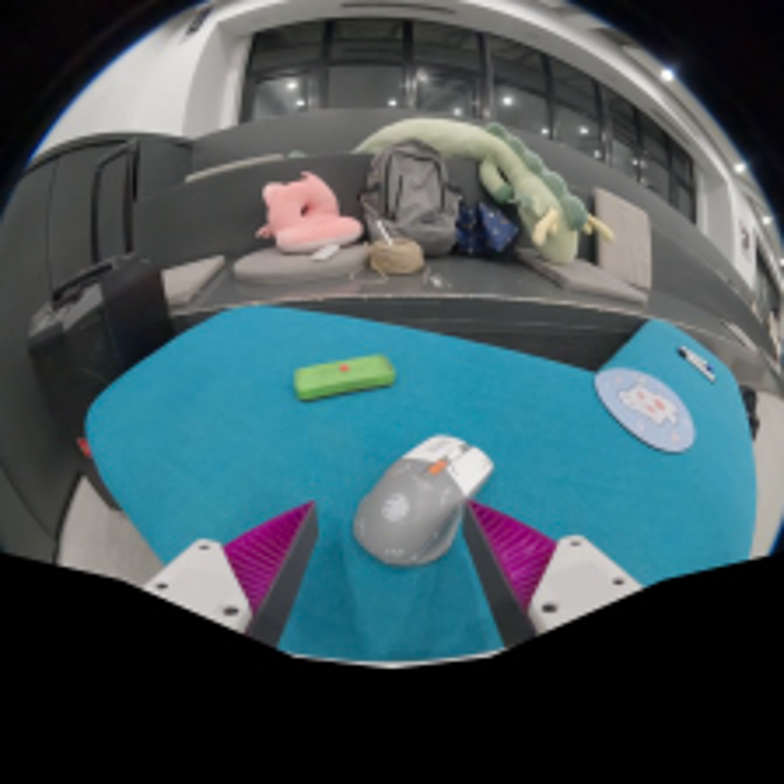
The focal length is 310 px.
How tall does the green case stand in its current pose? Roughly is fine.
21 millimetres
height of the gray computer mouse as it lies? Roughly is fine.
40 millimetres
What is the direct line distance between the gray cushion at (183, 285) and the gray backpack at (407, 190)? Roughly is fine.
740 millimetres
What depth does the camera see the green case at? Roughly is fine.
342 millimetres
